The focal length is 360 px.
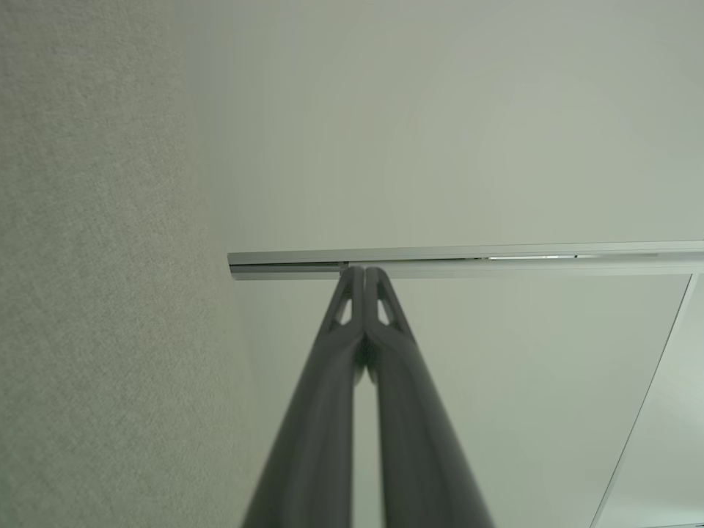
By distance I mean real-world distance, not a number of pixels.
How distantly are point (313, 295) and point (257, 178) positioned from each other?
0.273 meters

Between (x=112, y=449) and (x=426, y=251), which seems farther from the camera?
(x=426, y=251)

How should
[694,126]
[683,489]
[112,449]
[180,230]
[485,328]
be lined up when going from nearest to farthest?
[112,449], [180,230], [694,126], [485,328], [683,489]

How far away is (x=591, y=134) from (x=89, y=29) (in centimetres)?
68.6

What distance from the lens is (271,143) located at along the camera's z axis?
642 mm

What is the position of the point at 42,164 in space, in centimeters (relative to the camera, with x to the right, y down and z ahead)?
(-15.2, -4.9, 17.9)

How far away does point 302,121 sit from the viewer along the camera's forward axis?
62.1cm

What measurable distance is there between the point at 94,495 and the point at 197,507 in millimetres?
140

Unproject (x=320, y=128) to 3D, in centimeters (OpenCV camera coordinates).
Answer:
(-5.3, -23.7, 62.4)

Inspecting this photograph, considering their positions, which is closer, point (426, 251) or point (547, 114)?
point (547, 114)

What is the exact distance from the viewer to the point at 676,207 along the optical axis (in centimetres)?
63.6

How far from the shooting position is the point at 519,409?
0.892 m

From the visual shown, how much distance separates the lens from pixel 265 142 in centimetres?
64.3

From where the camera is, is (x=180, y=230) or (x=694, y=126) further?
(x=694, y=126)

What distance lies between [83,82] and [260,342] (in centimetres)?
71.6

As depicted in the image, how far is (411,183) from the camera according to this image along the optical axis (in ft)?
2.150

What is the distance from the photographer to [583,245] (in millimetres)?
680

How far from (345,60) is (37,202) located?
0.516m

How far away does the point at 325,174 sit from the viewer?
66.0 cm

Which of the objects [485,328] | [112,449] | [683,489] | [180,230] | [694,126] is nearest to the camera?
[112,449]

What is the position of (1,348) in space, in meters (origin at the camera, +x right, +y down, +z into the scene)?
(-0.149, 0.036, 0.157)

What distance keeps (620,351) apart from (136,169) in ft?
3.217

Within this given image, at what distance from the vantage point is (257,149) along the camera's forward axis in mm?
649
